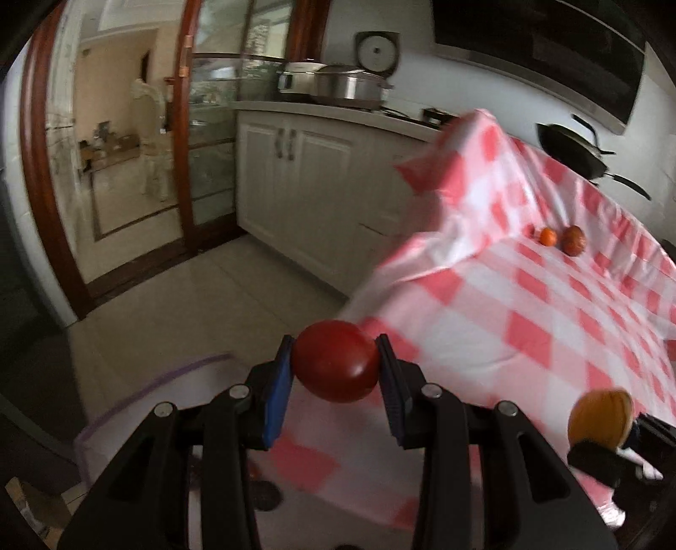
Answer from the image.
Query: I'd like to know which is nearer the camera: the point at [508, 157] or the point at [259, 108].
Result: The point at [508, 157] is the nearer one.
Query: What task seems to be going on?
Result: Picking up and moving produce
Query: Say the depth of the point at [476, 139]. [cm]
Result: About 23.4 centimetres from the camera.
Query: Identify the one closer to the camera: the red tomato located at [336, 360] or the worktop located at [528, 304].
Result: The red tomato, by the look of it.
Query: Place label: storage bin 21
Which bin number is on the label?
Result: Bin 21
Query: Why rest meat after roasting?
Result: Resting lets the juices settle so less is lost when the meat is cut.
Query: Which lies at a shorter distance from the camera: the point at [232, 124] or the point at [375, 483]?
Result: Closer: the point at [375, 483]
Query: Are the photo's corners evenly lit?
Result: No, the corners are darkened, with a rounded black edge around the view.
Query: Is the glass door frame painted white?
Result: No, the door frame is dark reddish-brown.
